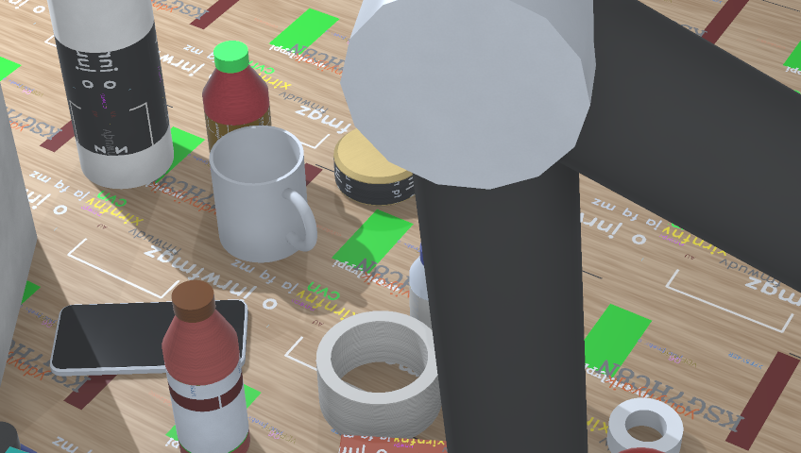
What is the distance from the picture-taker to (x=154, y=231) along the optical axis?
137.2 cm

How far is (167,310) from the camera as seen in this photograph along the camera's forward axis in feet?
4.22

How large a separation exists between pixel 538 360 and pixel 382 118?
0.19 meters

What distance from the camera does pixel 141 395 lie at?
122.8 centimetres

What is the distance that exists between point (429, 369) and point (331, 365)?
7.6 cm

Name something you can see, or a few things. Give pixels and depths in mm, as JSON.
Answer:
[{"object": "bottle", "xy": [204, 374], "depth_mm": 1099}]

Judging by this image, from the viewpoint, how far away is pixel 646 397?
121.9 cm

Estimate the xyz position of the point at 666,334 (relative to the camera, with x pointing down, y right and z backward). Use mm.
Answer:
(90, 221, -1270)

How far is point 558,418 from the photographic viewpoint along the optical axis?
32.87 inches

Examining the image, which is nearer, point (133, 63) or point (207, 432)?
point (207, 432)

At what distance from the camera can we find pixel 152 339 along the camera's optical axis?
49.73 inches

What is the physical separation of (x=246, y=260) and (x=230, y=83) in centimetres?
15.5

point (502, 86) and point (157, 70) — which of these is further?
point (157, 70)

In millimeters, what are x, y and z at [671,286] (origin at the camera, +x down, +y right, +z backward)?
(51, 232, -1311)

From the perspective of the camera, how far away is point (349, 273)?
4.361ft

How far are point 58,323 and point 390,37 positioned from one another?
71.3cm

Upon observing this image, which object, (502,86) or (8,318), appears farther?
(8,318)

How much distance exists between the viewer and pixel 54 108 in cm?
150.8
